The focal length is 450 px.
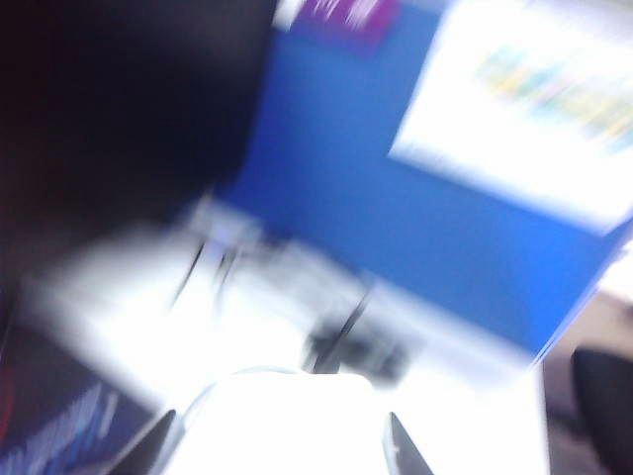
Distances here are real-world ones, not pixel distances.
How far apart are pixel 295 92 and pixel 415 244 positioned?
273 millimetres

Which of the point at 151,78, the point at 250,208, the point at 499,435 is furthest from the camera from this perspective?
the point at 250,208

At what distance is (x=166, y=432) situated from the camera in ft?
0.309

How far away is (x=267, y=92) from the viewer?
2.093 feet

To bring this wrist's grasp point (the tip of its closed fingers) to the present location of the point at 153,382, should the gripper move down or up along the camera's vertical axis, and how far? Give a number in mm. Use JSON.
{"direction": "down", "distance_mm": 88}

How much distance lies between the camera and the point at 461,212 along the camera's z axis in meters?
0.602

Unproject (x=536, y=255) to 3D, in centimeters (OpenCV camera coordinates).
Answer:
(27.6, 2.3, 58.6)

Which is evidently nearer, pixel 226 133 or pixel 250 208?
pixel 226 133

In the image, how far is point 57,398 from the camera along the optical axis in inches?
13.58

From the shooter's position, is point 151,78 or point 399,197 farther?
point 399,197

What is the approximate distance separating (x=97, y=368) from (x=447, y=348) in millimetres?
396

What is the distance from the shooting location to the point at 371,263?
2.202 feet

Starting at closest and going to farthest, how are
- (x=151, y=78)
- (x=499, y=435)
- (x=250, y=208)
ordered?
1. (x=151, y=78)
2. (x=499, y=435)
3. (x=250, y=208)

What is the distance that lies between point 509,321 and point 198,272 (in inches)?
16.74

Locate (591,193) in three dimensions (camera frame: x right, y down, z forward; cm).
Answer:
(32.0, -5.3, 54.0)

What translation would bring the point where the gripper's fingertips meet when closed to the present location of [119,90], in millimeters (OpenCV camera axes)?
(-136, -142, 224)

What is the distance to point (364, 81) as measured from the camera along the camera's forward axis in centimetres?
59.1

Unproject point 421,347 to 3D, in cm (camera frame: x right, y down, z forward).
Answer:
(12.0, 13.6, 55.5)

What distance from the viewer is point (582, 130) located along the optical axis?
1.720 ft

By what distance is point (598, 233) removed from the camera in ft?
1.810

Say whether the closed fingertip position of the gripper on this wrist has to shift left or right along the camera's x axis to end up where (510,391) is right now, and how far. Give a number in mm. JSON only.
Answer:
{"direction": "right", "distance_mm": 232}

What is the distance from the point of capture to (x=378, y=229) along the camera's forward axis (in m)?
0.650

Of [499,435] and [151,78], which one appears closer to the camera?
[151,78]

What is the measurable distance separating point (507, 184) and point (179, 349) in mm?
433

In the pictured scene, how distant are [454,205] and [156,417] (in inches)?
17.06

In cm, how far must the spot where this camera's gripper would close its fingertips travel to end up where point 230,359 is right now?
36.4

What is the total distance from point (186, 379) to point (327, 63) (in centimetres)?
42.7
